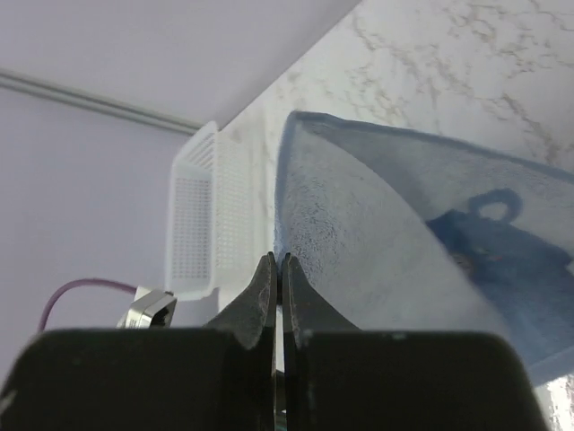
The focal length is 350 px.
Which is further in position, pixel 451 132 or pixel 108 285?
pixel 108 285

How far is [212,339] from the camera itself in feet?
0.112

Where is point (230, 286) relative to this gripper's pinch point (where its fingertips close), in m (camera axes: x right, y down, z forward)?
(-0.119, 0.135, 0.628)

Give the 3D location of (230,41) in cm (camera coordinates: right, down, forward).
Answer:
(-10.2, -32.2, 64.4)

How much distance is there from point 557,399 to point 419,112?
32.0 cm

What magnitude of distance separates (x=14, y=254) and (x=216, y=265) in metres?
0.398

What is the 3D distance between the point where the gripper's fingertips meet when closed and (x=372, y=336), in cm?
11.6

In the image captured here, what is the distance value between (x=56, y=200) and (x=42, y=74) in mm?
259

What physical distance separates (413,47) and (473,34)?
0.079 meters

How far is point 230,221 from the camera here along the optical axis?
2.224 feet

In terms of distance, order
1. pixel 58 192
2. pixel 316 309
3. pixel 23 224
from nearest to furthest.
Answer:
1. pixel 316 309
2. pixel 23 224
3. pixel 58 192

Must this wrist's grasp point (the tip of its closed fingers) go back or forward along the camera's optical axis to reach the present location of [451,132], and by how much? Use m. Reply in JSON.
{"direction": "forward", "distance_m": 0.245}

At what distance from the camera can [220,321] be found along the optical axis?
8.2cm

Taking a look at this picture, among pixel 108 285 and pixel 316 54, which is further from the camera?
pixel 108 285

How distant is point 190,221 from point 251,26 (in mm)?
461

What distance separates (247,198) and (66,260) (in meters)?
0.392

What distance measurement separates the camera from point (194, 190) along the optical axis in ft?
2.902

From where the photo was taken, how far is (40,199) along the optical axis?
709 millimetres

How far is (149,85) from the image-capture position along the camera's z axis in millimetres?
760

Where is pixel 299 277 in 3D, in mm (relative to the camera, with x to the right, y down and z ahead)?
(5, 20, 117)

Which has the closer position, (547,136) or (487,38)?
(547,136)

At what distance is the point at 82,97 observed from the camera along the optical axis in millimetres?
774

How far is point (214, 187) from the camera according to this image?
649mm

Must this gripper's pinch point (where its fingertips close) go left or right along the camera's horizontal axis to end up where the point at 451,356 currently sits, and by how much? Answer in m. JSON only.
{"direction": "right", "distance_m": 0.018}

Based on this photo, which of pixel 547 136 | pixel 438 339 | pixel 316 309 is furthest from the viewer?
pixel 547 136

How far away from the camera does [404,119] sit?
0.449m

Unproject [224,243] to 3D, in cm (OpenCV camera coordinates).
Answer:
(-11.3, 5.1, 65.3)
